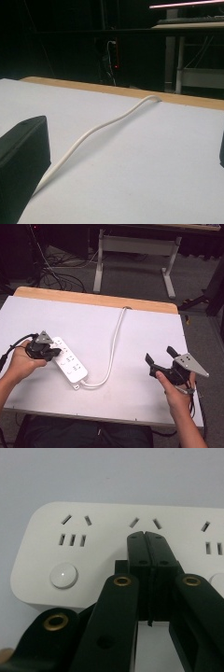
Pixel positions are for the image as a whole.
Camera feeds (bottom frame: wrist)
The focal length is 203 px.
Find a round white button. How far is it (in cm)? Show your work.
Position in the image: (63, 575)
Edge pixels: (54, 586), (73, 567)
Span in the image = sqrt((73 - 54)^2 + (586 - 567)^2) = 27 px
True span ≈ 1.4 cm
Distance = focal length * true span / span in the image = 203 * 1.4 / 27 = 10.5 cm
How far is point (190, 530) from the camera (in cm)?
11.7
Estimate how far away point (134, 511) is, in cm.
12.5
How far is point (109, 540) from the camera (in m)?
0.117
